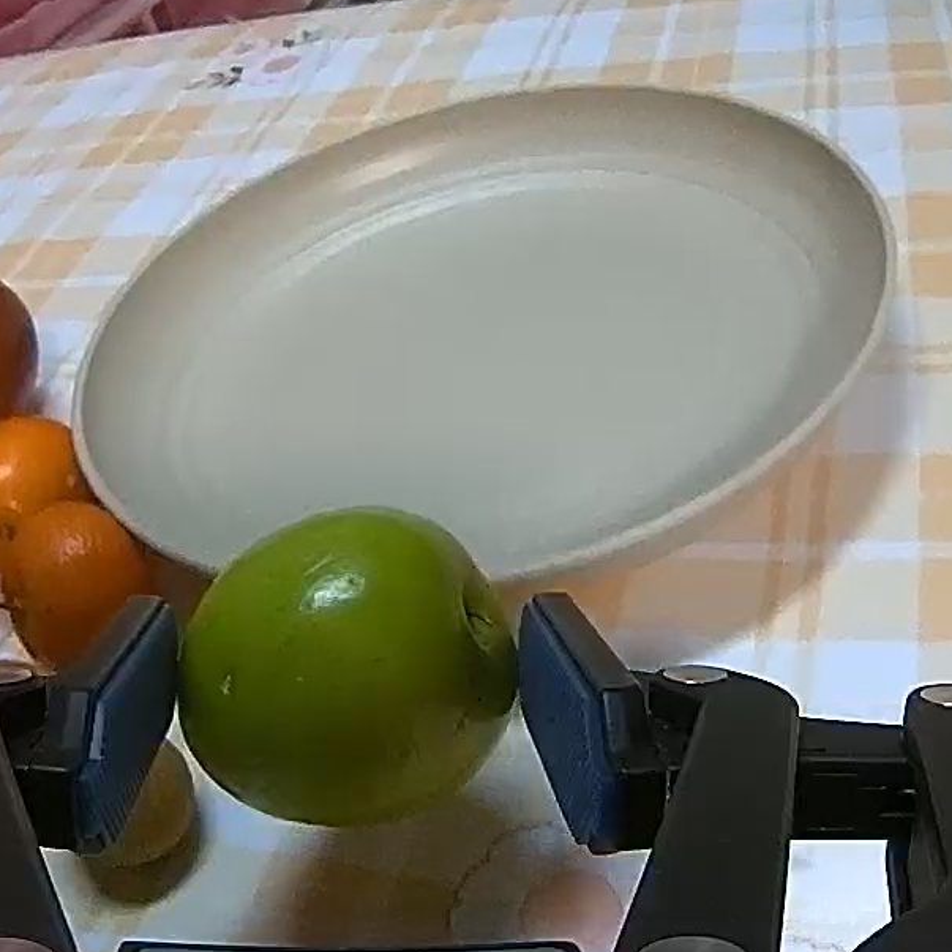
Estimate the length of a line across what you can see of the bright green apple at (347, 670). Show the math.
Physical span ≈ 3.8 cm
Endpoints: (347, 510), (347, 824)
Span in the image = 824 - 510 = 314 px
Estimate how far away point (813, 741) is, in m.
0.090
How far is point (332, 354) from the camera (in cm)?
30.1
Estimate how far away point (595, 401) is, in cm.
25.8
